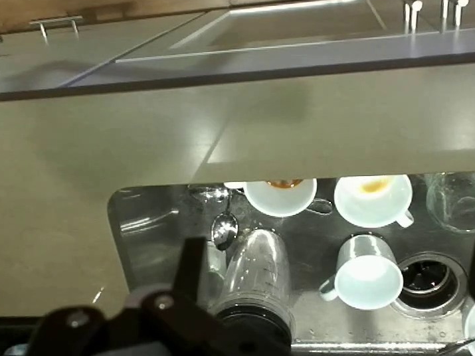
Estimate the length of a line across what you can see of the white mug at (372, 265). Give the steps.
True size ≈ 9.8 cm
Edge pixels: (351, 306), (385, 242)
Size in pixels = √((385 − 351)² + (306 − 242)²) = 72 px
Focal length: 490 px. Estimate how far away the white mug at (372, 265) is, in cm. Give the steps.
Depth = focal length × true size / size in pixels = 490 × 9.8 / 72 = 66.7 cm
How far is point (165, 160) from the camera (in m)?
0.463
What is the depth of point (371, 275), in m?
0.657
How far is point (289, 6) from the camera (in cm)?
107.3
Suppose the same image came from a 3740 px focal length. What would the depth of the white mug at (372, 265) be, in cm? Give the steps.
Depth = focal length × true size / size in pixels = 3740 × 9.8 / 72 = 509.1 cm
